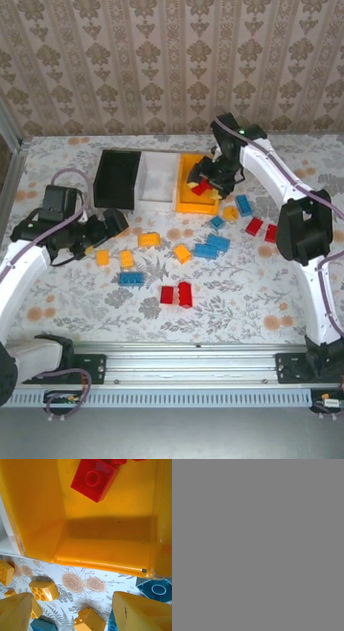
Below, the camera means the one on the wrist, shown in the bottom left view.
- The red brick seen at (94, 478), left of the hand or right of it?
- right
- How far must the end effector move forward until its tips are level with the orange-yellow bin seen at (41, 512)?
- 7.2 centimetres
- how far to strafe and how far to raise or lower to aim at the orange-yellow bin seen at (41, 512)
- left 3.0 centimetres and up 4.1 centimetres
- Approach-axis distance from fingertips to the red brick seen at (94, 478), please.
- 6.5 centimetres
